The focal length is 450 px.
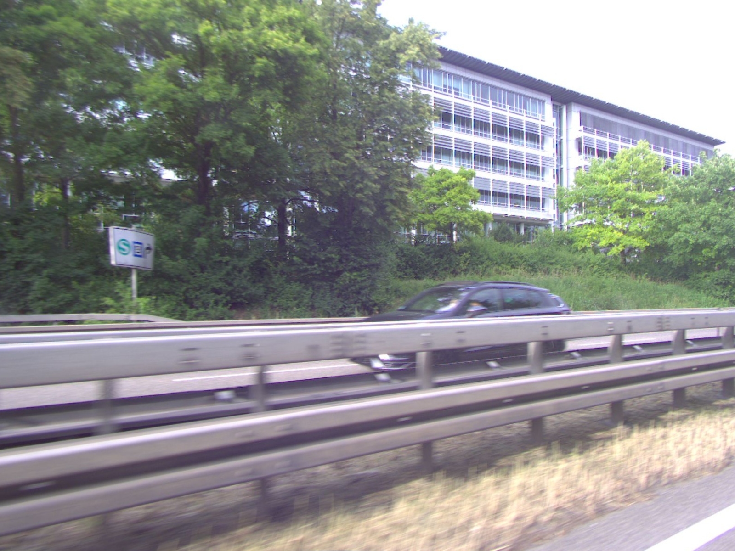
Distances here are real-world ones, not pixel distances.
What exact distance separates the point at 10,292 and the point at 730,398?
643 inches

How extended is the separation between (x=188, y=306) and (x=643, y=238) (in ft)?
125

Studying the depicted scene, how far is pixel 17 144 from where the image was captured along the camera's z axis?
12374 mm

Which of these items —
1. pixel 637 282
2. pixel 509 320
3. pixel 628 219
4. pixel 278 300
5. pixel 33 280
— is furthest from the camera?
pixel 628 219

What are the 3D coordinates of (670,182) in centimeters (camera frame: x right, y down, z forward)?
(2403, -715, 3746)

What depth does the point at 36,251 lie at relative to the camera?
1269cm

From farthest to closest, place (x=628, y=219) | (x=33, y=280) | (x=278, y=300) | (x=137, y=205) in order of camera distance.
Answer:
(x=628, y=219)
(x=278, y=300)
(x=137, y=205)
(x=33, y=280)

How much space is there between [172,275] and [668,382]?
14114mm

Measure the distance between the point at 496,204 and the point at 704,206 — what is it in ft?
61.4

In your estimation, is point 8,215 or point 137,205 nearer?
point 8,215

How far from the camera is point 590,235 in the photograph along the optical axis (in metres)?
41.0

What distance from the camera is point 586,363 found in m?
4.55

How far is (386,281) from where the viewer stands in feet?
70.9

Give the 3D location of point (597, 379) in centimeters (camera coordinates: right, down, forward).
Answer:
(208, 90, 421)

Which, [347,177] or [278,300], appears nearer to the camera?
[347,177]

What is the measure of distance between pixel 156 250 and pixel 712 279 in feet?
131

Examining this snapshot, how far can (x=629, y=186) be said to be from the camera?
39.7 metres

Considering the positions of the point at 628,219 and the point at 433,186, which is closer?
the point at 433,186

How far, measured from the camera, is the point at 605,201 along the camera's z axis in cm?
4119

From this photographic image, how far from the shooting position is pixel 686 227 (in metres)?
35.0

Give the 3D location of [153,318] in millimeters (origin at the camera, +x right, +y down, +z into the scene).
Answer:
(-5498, 1060, 11311)

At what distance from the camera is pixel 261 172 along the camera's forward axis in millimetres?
14787

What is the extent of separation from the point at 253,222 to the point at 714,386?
14214 millimetres
